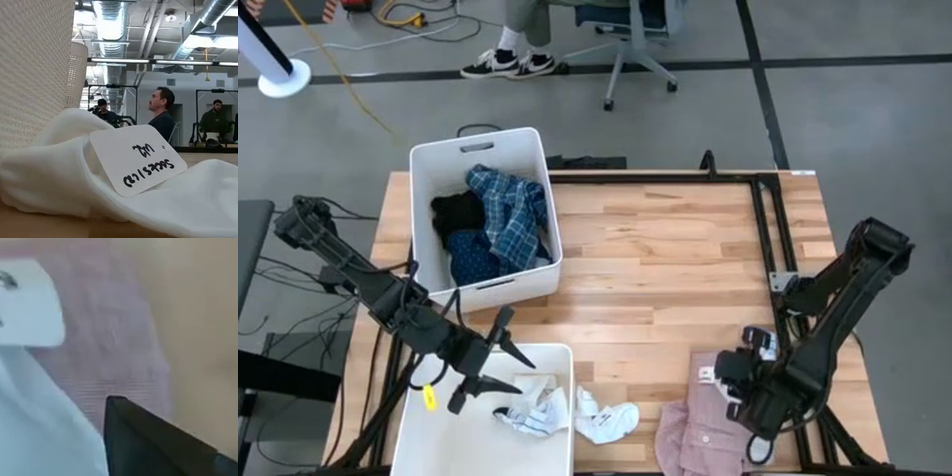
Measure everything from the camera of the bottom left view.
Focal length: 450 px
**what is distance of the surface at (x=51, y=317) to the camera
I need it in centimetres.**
12.9 cm.

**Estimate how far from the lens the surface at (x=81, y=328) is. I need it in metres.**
0.141 m.

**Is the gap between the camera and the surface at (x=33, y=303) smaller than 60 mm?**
No.

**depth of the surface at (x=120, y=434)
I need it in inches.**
3.7 in.

